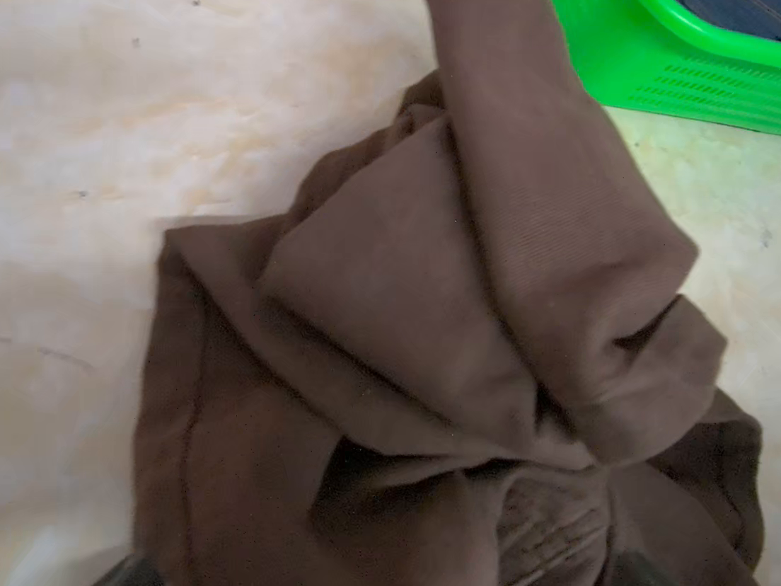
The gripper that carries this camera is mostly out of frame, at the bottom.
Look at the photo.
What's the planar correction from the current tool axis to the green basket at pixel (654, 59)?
Right: 18.9 cm, up: 8.4 cm.

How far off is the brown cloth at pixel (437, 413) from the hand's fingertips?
9.3 cm.

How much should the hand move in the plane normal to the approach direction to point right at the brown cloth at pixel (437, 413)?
Right: 2.2 cm, down: 2.9 cm.

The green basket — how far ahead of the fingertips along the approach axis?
30.5 cm.

